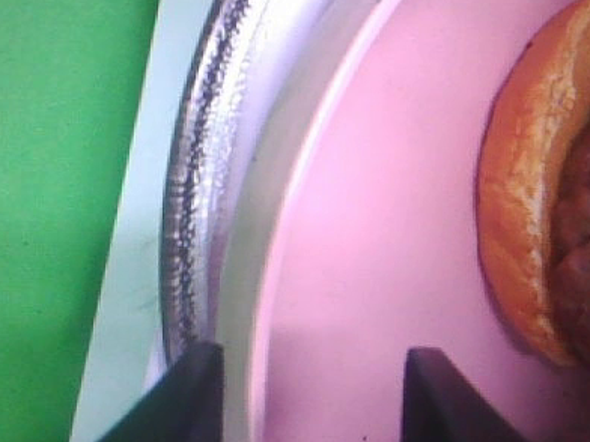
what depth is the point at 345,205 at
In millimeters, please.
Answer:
around 172 mm
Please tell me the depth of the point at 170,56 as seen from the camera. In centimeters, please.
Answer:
around 16 cm
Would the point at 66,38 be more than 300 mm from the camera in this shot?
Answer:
no
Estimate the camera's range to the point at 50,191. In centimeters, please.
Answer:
around 18 cm
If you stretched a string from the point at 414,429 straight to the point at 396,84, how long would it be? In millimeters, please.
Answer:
around 83 mm
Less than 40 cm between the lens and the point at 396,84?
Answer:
yes
